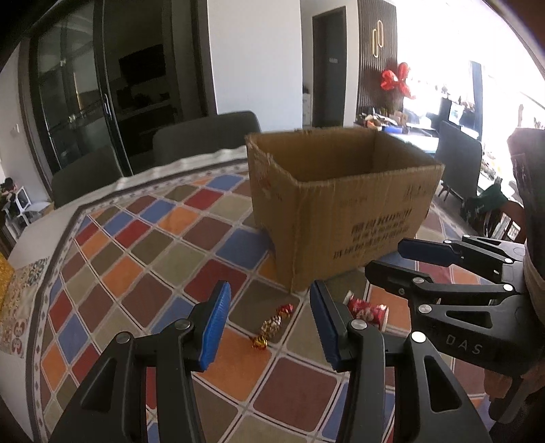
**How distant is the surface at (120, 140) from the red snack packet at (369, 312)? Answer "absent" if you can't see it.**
about 1.661 m

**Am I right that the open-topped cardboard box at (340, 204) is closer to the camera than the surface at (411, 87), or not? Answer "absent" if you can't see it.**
yes

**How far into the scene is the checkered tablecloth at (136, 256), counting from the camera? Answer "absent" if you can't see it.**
about 0.310 m

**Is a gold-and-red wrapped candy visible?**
yes

